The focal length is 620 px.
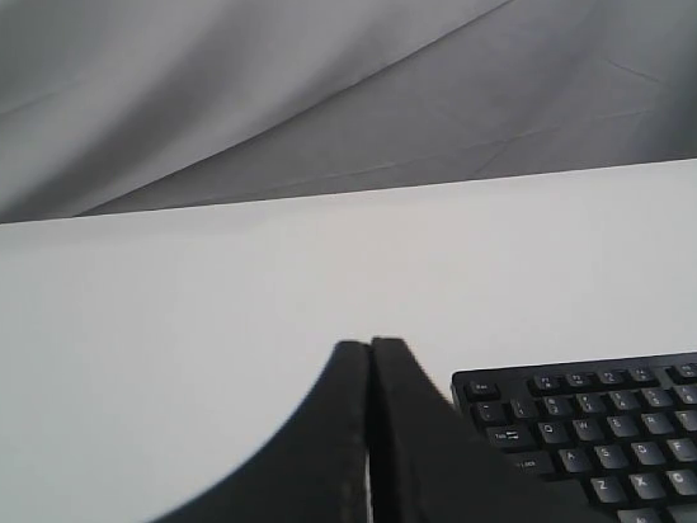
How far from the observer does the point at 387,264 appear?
20.62 inches

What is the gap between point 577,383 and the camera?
360 millimetres

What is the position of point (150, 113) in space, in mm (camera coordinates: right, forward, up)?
(-278, 886, 208)

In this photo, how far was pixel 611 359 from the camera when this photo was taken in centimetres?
38.7

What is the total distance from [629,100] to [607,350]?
71.1cm

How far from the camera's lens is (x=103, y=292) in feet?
1.685

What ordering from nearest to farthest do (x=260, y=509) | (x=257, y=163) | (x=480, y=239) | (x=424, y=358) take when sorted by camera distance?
(x=260, y=509) → (x=424, y=358) → (x=480, y=239) → (x=257, y=163)

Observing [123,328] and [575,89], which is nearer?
[123,328]

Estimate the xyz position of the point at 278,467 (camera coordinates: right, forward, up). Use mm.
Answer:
(-8, 76, -24)

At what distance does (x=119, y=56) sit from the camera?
0.831 m

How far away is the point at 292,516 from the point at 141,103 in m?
0.891

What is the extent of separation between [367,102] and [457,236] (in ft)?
1.479

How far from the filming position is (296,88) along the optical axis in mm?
902

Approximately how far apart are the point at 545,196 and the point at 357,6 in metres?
0.421

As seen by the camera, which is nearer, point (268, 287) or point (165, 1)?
point (268, 287)

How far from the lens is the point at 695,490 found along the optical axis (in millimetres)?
307

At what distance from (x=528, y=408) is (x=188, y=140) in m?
0.717

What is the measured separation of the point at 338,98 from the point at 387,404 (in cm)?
87.9

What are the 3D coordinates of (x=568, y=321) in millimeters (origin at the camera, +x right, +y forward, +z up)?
(157, 445, -43)

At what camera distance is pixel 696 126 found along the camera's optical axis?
101.7 centimetres

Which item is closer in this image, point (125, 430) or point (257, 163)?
point (125, 430)

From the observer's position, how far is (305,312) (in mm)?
474

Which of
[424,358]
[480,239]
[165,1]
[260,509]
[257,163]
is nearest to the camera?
[260,509]
